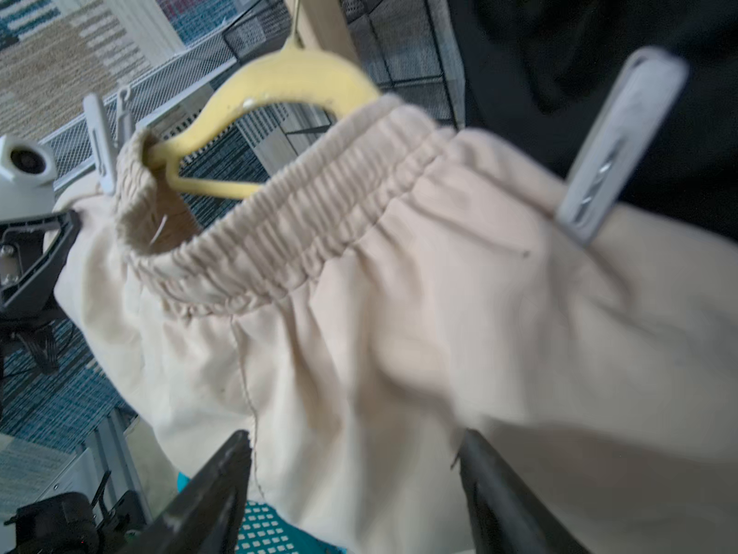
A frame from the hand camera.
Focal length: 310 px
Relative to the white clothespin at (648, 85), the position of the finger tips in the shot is lower.
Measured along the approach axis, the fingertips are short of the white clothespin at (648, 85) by 3.4 cm.
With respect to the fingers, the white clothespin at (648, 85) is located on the right.
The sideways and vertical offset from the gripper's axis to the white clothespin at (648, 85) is 7.8 cm right and 9.3 cm up.
